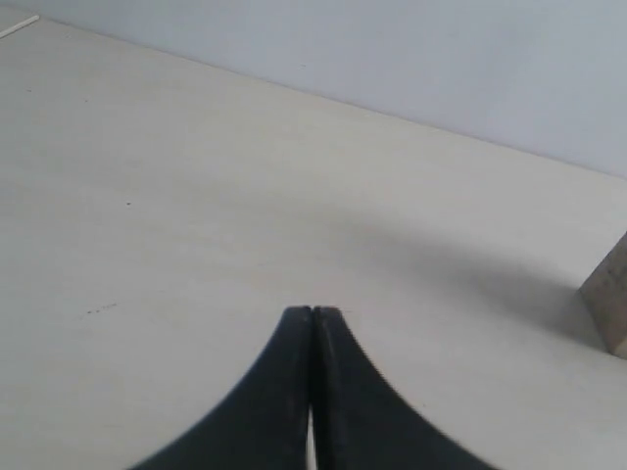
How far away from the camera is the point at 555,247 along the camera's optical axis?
0.509m

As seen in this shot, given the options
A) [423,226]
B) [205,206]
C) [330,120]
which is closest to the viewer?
[205,206]

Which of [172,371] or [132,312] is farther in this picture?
[132,312]

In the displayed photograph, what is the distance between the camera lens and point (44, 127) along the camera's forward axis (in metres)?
0.452

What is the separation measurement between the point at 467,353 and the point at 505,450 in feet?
0.234

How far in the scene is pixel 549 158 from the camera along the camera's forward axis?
700mm

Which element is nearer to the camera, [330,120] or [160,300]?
[160,300]

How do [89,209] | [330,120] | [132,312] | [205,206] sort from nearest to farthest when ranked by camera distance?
[132,312] < [89,209] < [205,206] < [330,120]

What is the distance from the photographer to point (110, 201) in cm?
39.3

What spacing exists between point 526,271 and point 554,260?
0.050 meters

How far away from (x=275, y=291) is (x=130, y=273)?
0.338 ft

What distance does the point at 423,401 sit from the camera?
315 millimetres

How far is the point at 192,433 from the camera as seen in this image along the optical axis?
0.217 ft

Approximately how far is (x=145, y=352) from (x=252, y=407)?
0.806ft

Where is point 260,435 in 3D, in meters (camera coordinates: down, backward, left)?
(0.030, -0.066, 0.007)

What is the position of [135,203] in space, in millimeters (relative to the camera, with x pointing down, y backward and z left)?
(-8, -400, 145)

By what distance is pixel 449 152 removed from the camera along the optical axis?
631 millimetres

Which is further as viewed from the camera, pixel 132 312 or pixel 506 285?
pixel 506 285

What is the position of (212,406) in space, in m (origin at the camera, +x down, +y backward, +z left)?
(0.111, -0.278, 0.057)

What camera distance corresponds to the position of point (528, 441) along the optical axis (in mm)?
311

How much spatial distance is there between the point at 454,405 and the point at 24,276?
292mm

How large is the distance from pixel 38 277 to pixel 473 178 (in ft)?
1.540

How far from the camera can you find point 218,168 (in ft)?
1.537
